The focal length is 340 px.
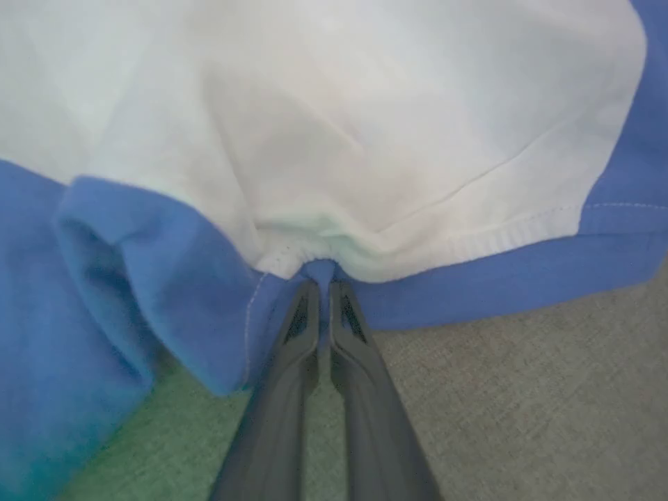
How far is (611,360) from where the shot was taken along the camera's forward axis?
0.394ft

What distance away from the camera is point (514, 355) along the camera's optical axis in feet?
0.37

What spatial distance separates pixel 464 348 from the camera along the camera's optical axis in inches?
4.29

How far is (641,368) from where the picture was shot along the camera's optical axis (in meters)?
0.12

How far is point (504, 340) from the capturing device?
113 mm

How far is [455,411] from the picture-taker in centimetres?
10.5

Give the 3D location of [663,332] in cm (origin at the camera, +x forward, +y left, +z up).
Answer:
(12.7, -12.6, -3.2)

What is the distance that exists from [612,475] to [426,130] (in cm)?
13.1

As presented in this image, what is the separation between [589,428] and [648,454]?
0.03m

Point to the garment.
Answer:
(339,140)

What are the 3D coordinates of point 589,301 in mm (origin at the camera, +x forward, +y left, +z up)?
(123, -92, -19)

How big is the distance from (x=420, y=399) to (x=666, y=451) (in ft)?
0.33

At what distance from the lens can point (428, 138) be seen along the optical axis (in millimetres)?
106

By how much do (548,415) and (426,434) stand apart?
44 mm

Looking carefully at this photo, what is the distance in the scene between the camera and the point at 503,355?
11.2 centimetres
